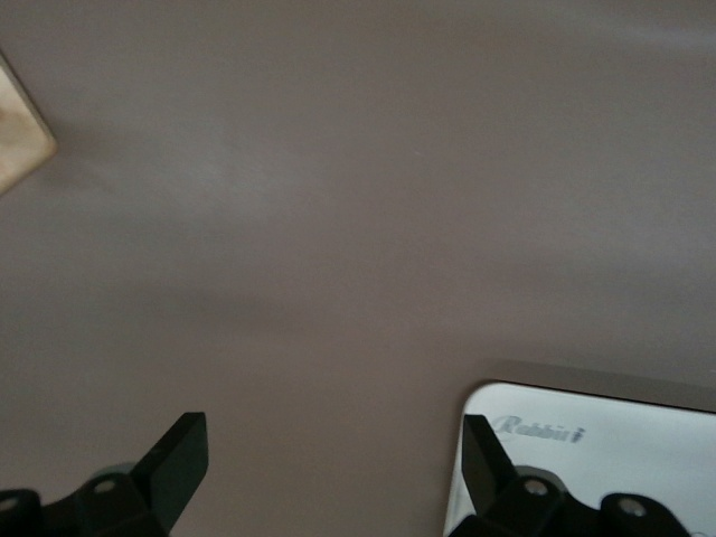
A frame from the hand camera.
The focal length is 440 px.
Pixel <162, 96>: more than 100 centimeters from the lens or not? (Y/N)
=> N
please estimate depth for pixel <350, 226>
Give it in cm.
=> 42.3 centimeters
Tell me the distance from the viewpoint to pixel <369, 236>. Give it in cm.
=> 42.2 centimeters
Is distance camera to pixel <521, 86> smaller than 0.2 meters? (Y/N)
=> N
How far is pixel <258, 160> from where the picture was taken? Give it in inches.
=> 16.9 inches
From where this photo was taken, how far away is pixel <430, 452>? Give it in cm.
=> 43.7 centimeters
